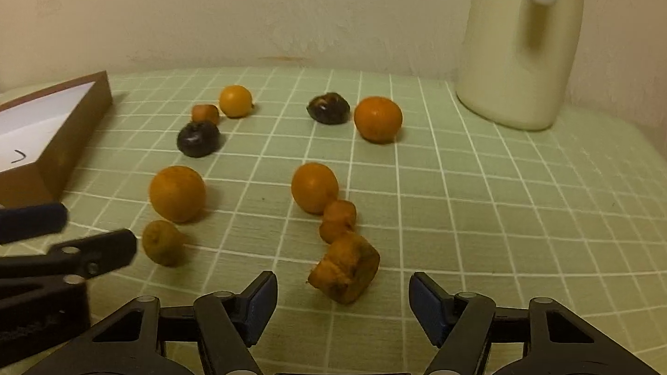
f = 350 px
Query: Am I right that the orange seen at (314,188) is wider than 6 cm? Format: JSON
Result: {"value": false}
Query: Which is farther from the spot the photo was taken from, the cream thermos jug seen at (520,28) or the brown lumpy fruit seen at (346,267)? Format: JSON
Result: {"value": "cream thermos jug"}
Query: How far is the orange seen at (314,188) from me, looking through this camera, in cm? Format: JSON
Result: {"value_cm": 22.3}
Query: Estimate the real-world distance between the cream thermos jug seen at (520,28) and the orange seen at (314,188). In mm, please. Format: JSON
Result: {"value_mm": 253}
